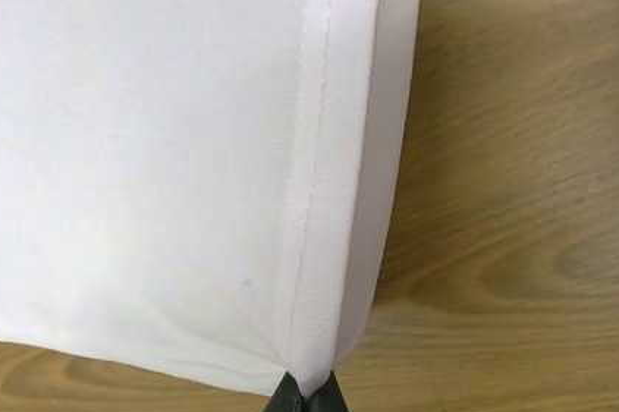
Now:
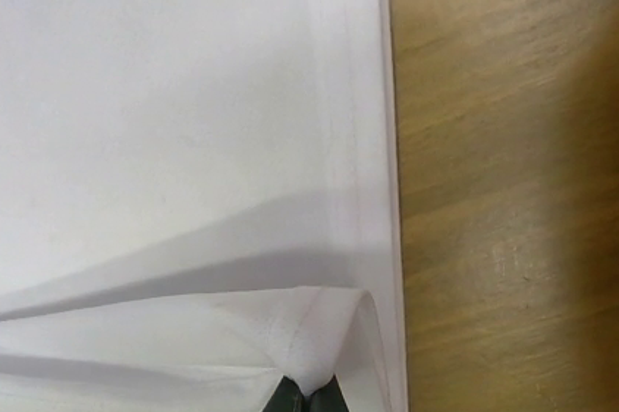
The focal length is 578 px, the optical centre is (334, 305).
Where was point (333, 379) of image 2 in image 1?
on the gripper
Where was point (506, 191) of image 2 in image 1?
out of view
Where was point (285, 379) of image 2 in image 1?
on the gripper
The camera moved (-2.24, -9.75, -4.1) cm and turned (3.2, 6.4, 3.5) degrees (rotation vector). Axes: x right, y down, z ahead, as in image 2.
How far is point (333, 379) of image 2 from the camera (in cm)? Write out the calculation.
In image 1: it moves with the camera, so can't triangulate
Depth by eye ≈ 13.7 cm
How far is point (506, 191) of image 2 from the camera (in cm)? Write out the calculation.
In image 1: out of view, so can't triangulate
Depth by eye ≈ 15.9 cm
